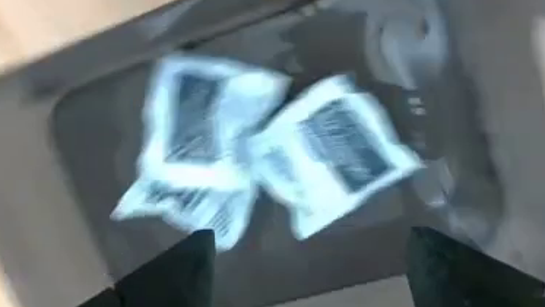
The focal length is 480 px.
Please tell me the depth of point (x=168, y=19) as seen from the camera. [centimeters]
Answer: 19.0
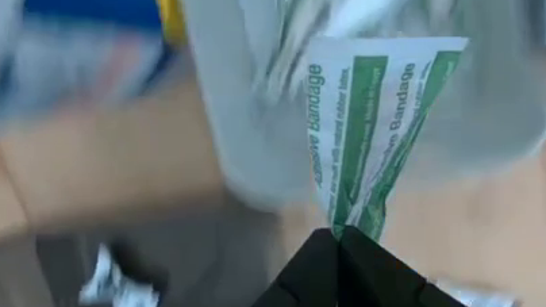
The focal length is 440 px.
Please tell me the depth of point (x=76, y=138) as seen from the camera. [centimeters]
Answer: 29.1
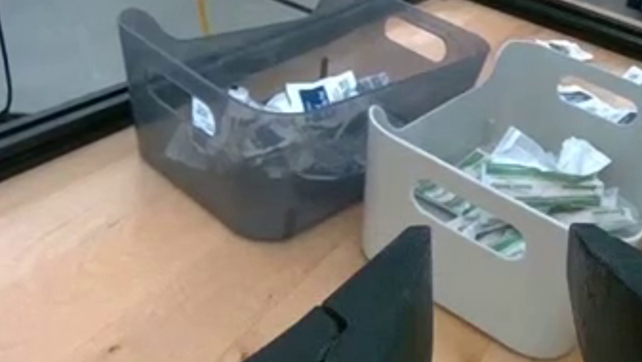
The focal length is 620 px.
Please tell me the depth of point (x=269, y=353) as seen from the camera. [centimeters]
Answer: 6.7
